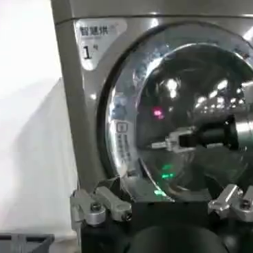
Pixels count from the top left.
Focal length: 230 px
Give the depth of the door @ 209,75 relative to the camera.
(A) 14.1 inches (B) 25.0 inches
B
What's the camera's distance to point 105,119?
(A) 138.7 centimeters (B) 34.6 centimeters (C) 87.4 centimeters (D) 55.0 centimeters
D
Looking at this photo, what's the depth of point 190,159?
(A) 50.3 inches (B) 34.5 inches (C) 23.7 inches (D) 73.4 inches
C
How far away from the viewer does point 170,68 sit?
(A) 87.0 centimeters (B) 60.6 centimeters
B
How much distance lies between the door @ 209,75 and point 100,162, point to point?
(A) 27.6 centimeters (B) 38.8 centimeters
B
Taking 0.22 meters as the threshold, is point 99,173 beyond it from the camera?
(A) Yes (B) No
A
